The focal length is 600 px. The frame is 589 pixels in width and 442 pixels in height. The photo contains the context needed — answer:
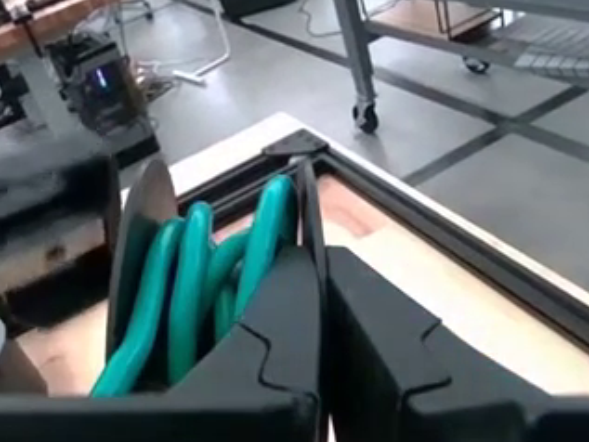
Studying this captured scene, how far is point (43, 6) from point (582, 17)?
64.33 inches

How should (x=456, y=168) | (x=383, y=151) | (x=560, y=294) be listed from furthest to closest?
(x=383, y=151) → (x=456, y=168) → (x=560, y=294)

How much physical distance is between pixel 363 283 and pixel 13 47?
2.082m

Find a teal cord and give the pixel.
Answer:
(196, 294)

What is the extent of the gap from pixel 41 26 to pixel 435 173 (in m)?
1.388

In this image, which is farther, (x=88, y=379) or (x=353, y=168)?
(x=353, y=168)

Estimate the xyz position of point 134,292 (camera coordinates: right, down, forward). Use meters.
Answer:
(-0.028, 0.012, 0.103)

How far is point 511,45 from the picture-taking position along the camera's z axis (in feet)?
5.028

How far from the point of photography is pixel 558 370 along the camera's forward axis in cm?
41.0

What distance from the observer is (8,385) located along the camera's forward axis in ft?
1.516

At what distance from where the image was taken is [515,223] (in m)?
1.718

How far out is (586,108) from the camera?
2103 millimetres

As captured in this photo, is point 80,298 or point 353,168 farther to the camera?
point 353,168

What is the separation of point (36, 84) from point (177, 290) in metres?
2.173

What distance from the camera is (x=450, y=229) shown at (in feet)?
1.748

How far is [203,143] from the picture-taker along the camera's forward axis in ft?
8.833

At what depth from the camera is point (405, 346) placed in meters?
0.070

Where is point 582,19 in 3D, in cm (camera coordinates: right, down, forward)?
(58.6, -41.2, 122.7)
